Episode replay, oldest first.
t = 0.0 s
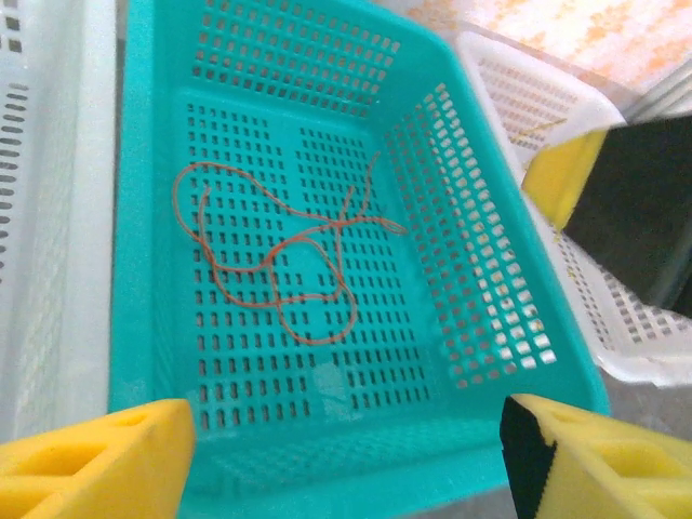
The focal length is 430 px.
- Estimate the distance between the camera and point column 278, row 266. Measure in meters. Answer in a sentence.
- I'd say 0.308 meters.
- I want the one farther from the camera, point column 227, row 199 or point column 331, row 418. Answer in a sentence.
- Point column 227, row 199, it's more distant.
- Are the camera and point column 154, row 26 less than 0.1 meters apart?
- no
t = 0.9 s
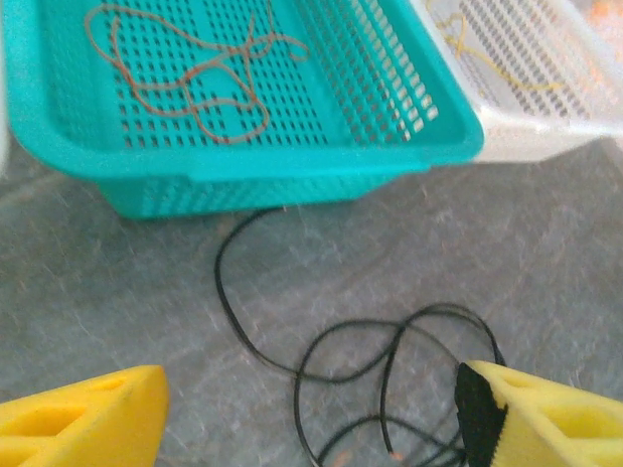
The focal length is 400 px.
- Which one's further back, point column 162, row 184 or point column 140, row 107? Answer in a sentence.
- Point column 140, row 107 is the more distant one.
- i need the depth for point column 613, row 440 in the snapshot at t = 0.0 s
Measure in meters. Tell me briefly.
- 0.070 meters.
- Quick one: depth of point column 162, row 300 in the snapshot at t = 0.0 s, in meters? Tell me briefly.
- About 0.210 meters from the camera.
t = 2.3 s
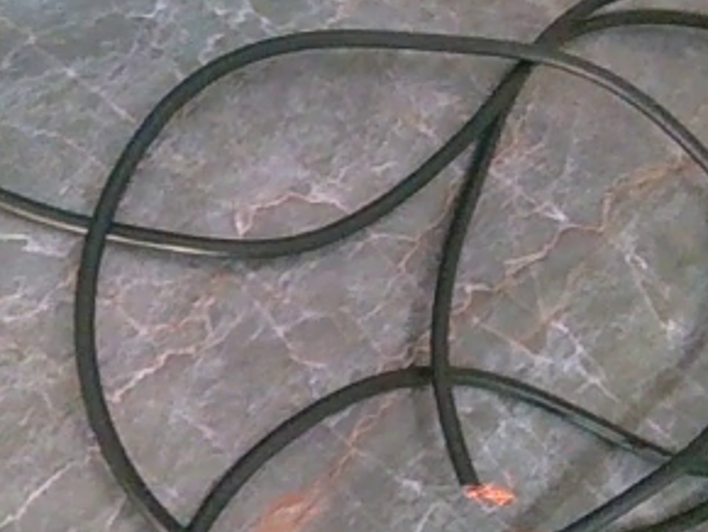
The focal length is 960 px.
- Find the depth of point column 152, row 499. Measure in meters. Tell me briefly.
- 0.140 meters from the camera.
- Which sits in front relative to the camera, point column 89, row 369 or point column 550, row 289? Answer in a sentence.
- Point column 89, row 369 is nearer.
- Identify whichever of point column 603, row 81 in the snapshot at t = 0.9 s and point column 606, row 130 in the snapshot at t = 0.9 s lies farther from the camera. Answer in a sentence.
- Point column 603, row 81 in the snapshot at t = 0.9 s is deeper.
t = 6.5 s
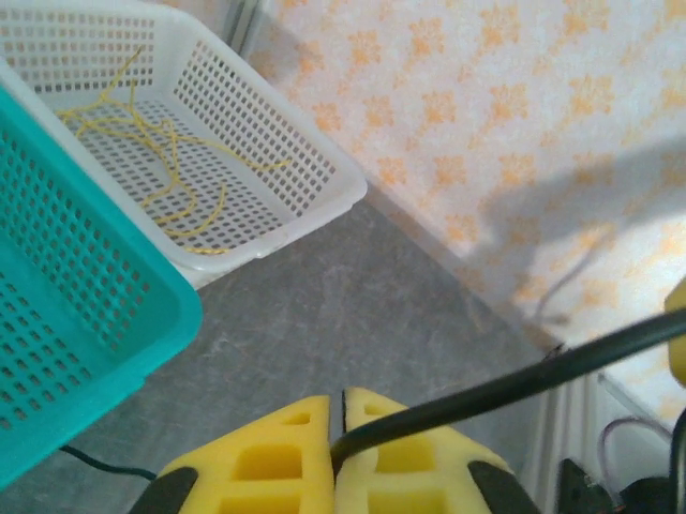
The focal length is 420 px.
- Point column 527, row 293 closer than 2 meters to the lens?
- yes
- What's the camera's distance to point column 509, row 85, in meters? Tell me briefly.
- Maybe 0.551 meters.
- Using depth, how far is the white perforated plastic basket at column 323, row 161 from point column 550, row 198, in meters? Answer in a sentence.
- The distance is about 0.332 meters.
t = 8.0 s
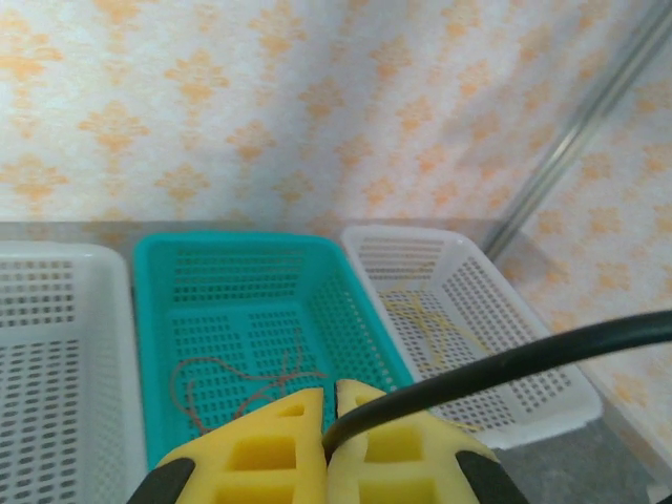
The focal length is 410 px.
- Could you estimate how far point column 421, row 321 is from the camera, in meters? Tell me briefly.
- 0.667 meters from the camera.
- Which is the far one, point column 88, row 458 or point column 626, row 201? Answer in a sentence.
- That's point column 626, row 201.
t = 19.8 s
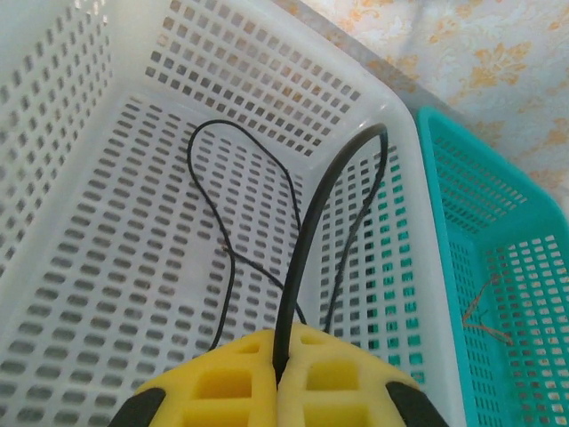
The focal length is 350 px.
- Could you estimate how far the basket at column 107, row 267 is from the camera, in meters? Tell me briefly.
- Around 0.214 meters.
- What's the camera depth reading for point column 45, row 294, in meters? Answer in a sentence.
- The camera is 0.191 meters from point column 45, row 294.
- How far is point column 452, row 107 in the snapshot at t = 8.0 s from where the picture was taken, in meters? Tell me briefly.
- Looks like 0.572 meters.
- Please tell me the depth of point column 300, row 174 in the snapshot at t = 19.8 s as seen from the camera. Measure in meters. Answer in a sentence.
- That's 0.345 meters.
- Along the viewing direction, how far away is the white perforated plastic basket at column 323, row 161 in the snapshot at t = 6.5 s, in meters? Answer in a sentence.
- The white perforated plastic basket at column 323, row 161 in the snapshot at t = 6.5 s sits about 0.490 meters away.
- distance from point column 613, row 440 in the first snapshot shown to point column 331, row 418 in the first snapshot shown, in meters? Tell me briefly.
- Approximately 0.223 meters.
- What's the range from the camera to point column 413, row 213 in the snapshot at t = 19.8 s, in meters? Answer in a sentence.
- It's 0.250 meters away.
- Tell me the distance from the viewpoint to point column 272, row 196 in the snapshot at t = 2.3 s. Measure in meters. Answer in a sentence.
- It's about 0.170 meters away.
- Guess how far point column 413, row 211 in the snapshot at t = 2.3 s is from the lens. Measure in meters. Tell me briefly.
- About 0.179 meters from the camera.
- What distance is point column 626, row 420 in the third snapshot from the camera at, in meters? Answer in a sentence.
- It's about 0.180 meters away.
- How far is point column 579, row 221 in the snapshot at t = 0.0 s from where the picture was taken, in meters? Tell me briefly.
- 0.136 meters or so.
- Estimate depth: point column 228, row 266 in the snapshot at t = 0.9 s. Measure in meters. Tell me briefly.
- Roughly 0.267 meters.
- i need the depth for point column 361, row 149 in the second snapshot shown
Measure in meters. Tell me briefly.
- Roughly 0.213 meters.
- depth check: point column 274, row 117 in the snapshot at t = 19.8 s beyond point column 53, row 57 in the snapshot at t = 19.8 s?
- yes
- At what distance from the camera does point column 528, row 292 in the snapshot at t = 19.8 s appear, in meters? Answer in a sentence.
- The depth is 0.404 meters.
